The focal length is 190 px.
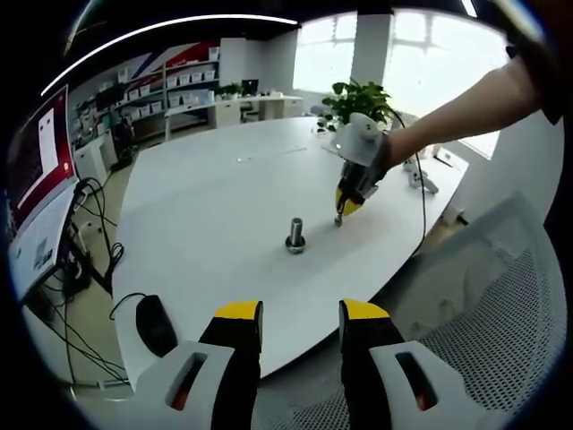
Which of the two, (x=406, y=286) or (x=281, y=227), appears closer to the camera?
(x=406, y=286)

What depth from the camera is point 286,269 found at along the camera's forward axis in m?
0.32

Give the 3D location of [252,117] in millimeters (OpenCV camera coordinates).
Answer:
(-1148, -2533, 4265)

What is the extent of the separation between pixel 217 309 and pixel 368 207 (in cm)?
42.1

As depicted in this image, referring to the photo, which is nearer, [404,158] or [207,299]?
[207,299]

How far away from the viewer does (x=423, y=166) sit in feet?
2.68

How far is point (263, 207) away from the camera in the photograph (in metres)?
0.45

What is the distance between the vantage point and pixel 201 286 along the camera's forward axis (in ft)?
0.90

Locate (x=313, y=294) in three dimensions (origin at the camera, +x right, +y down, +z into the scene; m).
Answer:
(0.025, 0.123, 0.286)

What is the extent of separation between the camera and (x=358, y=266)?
13.08 inches

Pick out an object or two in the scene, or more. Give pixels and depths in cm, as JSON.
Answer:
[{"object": "stud", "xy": [295, 233], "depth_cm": 32.3}]

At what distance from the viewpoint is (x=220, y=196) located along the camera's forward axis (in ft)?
1.54

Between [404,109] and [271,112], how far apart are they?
8.458ft

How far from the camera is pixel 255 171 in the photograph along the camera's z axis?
1.906ft

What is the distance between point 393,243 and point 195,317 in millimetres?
412

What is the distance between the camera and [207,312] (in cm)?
24.2

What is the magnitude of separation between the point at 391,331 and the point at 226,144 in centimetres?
89.2
